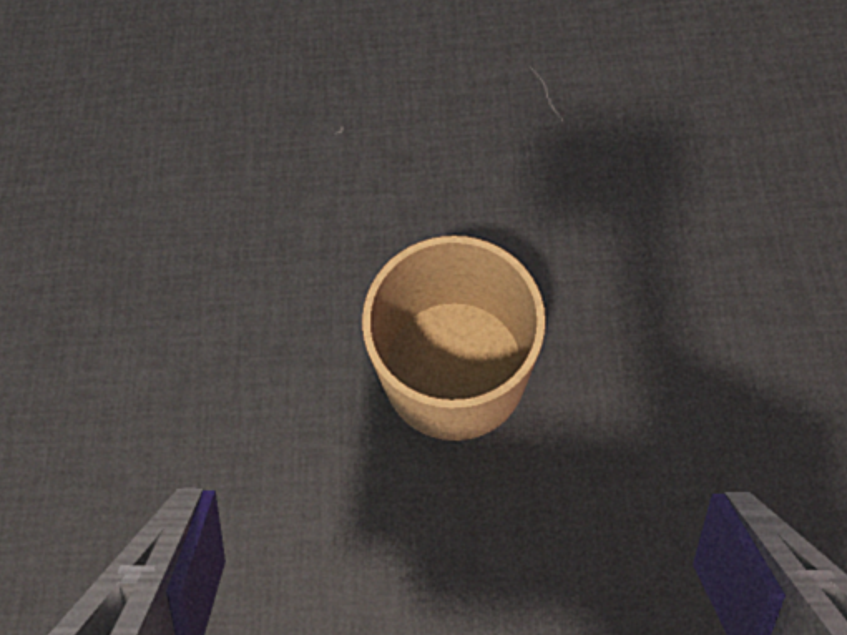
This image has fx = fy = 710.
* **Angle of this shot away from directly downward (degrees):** 20
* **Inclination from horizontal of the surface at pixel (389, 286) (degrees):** 89
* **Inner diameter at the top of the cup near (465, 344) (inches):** 1.7
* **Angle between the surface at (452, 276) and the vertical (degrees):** 0
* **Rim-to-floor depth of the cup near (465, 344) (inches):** 1.8
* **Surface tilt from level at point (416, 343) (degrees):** 0
